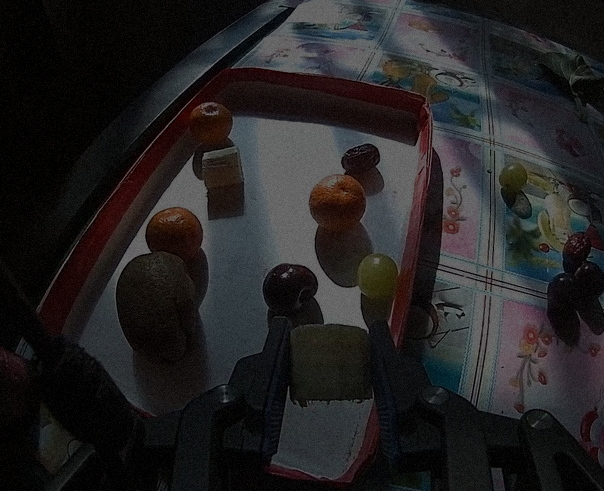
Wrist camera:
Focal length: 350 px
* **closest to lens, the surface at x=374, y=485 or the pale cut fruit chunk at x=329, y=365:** The pale cut fruit chunk at x=329, y=365
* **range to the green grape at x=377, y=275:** 18.9 cm
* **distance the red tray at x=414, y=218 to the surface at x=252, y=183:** 12.1 cm
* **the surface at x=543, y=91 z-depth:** 34.0 cm
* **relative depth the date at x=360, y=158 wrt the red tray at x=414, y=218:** 3.7 cm
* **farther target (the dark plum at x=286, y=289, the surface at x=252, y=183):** The surface at x=252, y=183
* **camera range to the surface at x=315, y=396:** 10.0 cm
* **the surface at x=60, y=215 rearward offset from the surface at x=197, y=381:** 6.7 cm
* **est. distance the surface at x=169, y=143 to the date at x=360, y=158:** 15.6 cm
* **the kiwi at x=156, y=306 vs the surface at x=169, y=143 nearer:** The kiwi at x=156, y=306
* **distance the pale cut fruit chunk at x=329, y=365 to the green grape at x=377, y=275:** 9.5 cm
